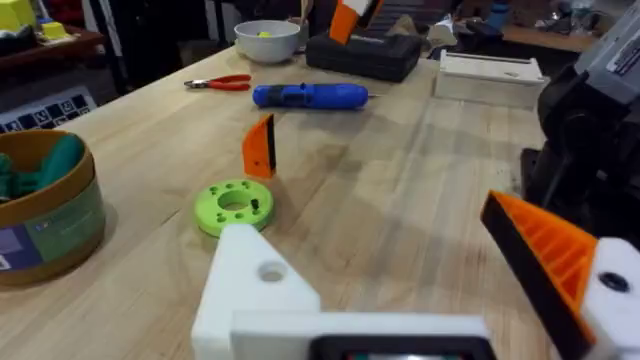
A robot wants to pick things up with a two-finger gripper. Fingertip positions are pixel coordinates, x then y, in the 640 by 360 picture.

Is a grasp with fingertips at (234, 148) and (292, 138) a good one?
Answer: No

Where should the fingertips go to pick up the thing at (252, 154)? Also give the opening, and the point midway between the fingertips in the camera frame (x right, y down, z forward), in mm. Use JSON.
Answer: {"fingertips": [[239, 138], [279, 141]], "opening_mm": 51, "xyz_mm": [-73, -56, 462]}

